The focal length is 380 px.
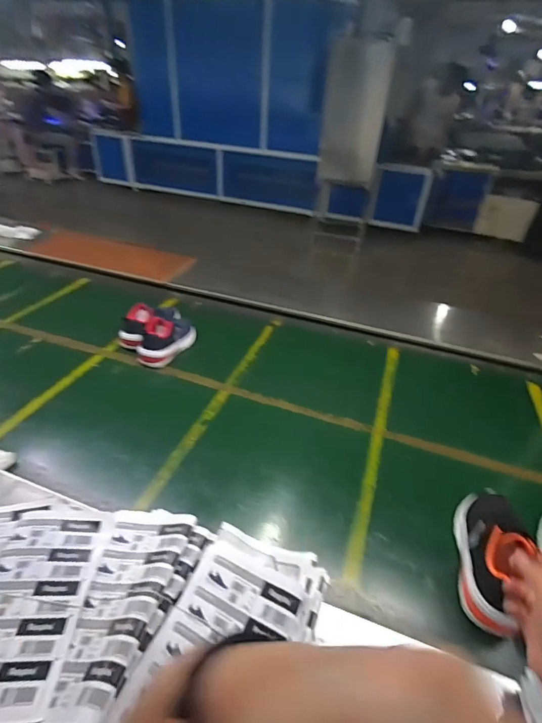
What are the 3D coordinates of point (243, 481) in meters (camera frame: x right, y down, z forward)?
(-0.050, 0.219, 0.697)

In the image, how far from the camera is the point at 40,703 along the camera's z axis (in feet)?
1.290

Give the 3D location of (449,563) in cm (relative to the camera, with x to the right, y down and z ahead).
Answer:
(27.7, 31.4, 59.3)

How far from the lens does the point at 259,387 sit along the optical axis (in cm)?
92.4

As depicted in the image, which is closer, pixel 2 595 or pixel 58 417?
pixel 2 595

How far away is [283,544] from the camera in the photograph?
24.15 inches

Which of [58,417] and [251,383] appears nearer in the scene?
[58,417]

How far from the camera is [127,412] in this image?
84.3 centimetres

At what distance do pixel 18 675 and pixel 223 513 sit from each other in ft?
1.028

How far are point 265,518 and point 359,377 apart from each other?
1.497 ft

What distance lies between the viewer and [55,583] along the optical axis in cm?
49.3

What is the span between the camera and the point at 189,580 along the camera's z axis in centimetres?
49.1

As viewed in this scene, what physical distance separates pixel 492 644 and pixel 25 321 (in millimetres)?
1487

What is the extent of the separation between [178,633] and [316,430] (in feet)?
1.446

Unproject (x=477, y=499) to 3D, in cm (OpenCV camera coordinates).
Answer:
(34.8, 23.3, 64.5)

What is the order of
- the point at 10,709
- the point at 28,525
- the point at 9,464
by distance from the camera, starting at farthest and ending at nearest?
the point at 9,464, the point at 28,525, the point at 10,709

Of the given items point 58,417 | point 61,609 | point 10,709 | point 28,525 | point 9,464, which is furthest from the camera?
point 58,417

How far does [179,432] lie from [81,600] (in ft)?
1.210

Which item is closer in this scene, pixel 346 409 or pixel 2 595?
pixel 2 595

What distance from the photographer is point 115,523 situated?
0.568m

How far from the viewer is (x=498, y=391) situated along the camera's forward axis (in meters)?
0.976

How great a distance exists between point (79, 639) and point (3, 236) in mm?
1646

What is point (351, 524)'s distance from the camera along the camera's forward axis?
637 mm
